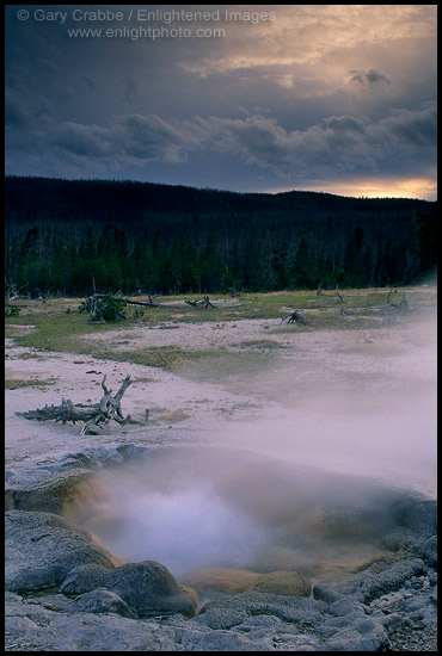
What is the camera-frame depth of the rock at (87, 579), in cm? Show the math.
Edge pixels: (60, 586), (109, 570)
Physical span across the line of sight: about 42.5 cm
Span in the image = sqrt((109 - 60)^2 + (586 - 570)^2) = 52 px
Focal length: about 570 px
Distance from the camera = focal length * physical span / span in the image = 570 * 42.5 / 52 = 465.9 cm
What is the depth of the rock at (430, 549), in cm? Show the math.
Edge pixels: (432, 536), (432, 567)
Physical span across the line of sight: about 30.2 cm
Span in the image = 567 - 536 = 31 px
Distance from the camera = focal length * physical span / span in the image = 570 * 30.2 / 31 = 555.3 cm
